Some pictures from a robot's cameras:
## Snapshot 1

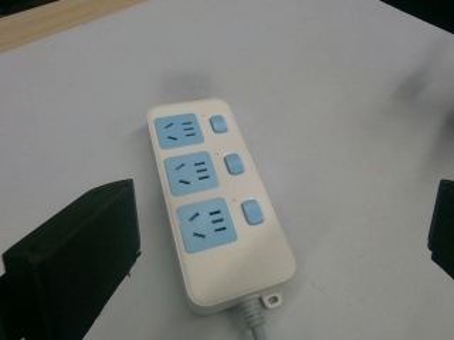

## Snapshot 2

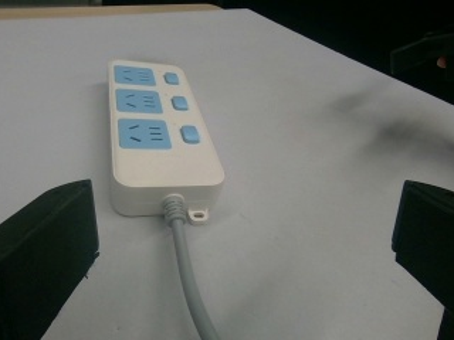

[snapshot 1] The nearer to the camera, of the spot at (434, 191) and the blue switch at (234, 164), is the blue switch at (234, 164).
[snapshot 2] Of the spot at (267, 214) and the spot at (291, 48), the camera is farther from the spot at (291, 48).
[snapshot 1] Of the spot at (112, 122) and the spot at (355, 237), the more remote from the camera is the spot at (112, 122).
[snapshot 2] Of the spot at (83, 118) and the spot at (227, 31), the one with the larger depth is the spot at (227, 31).
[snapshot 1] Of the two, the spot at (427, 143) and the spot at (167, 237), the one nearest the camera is the spot at (167, 237).
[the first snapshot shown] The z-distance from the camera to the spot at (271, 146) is 28.6 cm.
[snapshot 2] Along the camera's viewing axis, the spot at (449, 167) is 35.3 cm out.
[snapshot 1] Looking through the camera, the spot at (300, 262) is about 22.5 cm away.
